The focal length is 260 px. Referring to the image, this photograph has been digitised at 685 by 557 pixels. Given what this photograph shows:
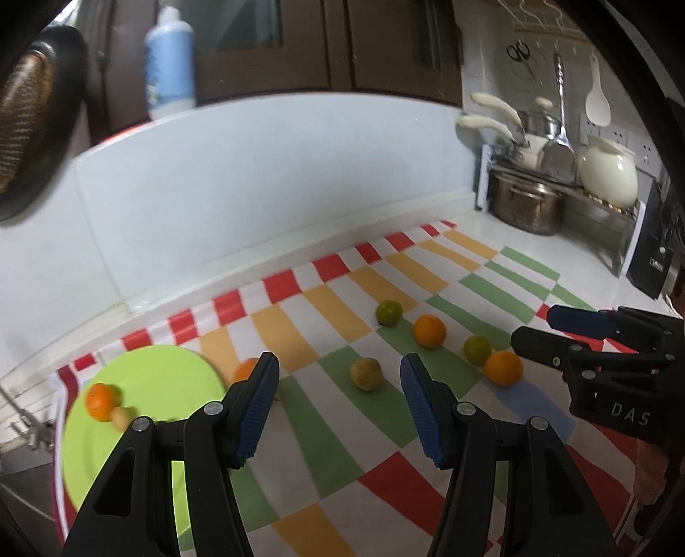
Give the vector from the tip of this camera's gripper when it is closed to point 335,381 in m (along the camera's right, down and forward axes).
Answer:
(-0.004, 0.045, 0.092)

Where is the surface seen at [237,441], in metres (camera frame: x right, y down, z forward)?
(-0.030, 0.044, 0.064)

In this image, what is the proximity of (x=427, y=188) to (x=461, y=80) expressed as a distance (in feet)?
1.188

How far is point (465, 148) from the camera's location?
472 millimetres

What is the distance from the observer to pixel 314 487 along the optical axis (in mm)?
145

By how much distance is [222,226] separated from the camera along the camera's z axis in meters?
0.286

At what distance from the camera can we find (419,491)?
0.444 ft

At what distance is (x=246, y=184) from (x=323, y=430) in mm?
270

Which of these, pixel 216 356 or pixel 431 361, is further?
pixel 216 356

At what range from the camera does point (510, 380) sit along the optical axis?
0.182m

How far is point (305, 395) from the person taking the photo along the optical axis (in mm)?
211

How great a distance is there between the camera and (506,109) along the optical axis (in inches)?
13.95

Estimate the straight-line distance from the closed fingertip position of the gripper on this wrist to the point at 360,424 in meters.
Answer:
0.090

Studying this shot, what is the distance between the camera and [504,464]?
0.136 metres

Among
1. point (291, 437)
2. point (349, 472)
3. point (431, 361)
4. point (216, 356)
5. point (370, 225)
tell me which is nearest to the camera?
point (349, 472)

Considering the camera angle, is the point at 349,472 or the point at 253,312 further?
the point at 253,312

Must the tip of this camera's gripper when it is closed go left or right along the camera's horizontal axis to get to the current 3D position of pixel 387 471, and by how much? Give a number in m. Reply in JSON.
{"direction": "right", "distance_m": 0.034}

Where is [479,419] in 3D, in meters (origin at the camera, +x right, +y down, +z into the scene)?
(0.044, 0.040, 0.067)

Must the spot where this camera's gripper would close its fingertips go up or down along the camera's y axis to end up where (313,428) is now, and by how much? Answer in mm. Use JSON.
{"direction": "down", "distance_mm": 73}

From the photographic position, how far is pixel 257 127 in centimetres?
24.9

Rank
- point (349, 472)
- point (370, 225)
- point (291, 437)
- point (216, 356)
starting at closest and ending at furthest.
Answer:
1. point (349, 472)
2. point (291, 437)
3. point (216, 356)
4. point (370, 225)

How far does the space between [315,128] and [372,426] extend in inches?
13.14

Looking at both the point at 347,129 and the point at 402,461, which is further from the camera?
the point at 347,129

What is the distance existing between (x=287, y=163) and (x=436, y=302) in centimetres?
24.9

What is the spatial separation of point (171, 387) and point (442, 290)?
329 mm

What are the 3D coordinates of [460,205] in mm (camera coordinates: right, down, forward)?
(270, -191, 520)

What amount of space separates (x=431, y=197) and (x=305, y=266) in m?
0.296
